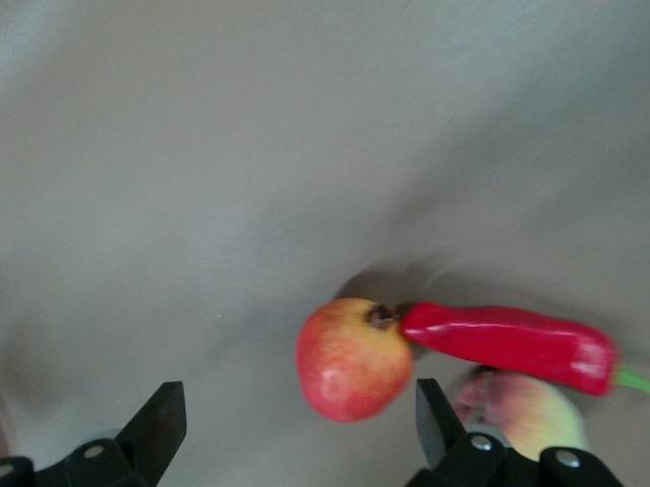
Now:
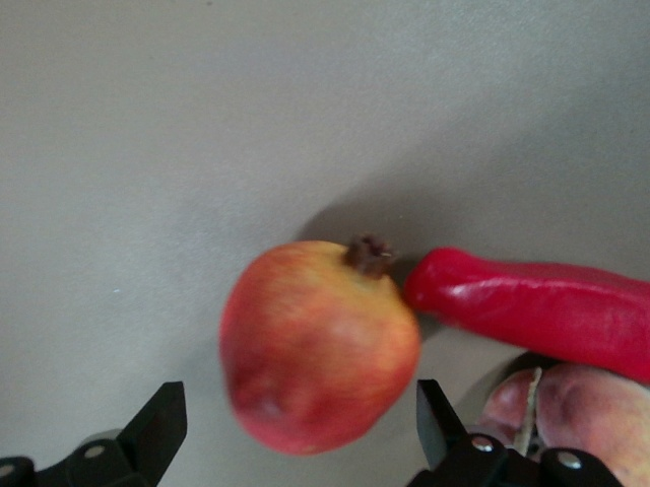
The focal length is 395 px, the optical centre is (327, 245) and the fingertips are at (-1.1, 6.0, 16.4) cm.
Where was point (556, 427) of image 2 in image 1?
[492, 406]
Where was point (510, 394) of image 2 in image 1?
[471, 387]
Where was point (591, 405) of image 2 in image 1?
[511, 393]
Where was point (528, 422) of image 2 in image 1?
[481, 403]
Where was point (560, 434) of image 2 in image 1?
[493, 410]
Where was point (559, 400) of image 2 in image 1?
[496, 390]
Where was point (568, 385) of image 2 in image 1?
[502, 381]
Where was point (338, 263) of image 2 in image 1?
[362, 320]
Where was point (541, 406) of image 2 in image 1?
[487, 394]
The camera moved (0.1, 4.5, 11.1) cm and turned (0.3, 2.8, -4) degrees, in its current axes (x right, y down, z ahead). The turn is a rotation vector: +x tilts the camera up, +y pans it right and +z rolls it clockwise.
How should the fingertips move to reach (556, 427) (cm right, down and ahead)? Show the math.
In image 1: (492, 406)
Lens distortion: small
Corrected for the turn = (492, 406) rotated by (-0.3, -2.8, 4) degrees = (459, 416)
Parallax in x = 459 − 556 = -97 px
Pixels from centre = 459 − 327 = 132 px
Depth = (focal length × move right − pixels from centre × move ahead) / parallax = (395 × 0.1 − 132 × 11.1) / (-97) = (39.5 − 1465.2) / (-97) = -1425.7 / (-97) = 14.7 cm
Right of the camera = (x − centre x) × depth / focal length = (556 − 327) × 14.7 / 395 = 8.5 cm
Down from the camera = (y − centre y) × depth / focal length = (427 − 245) × 14.7 / 395 = 6.8 cm
From the fingertips = (right, down, depth) − fingertips = (8.5, 6.8, 14.7) − (-1.1, 6.0, 16.4) = (9.6, 0.8, -1.7) cm
Between the fingers? no
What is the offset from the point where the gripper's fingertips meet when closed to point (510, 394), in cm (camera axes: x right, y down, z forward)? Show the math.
In image 1: (471, 387)
Lens distortion: small
Corrected for the turn = (471, 387) rotated by (-0.3, -2.8, 4) degrees = (440, 396)
Parallax in x = 440 − 510 = -70 px
Pixels from centre = 440 − 327 = 113 px
Depth = (focal length × move right − pixels from centre × move ahead) / parallax = (395 × 0.1 − 113 × 11.1) / (-70) = (39.5 − 1254.3) / (-70) = -1214.8 / (-70) = 17.4 cm
Right of the camera = (x − centre x) × depth / focal length = (510 − 327) × 17.4 / 395 = 8.1 cm
Down from the camera = (y − centre y) × depth / focal length = (394 − 245) × 17.4 / 395 = 6.6 cm
From the fingertips = (right, down, depth) − fingertips = (8.1, 6.6, 17.4) − (-1.1, 6.0, 16.4) = (9.2, 0.6, 1.0) cm
Between the fingers? no
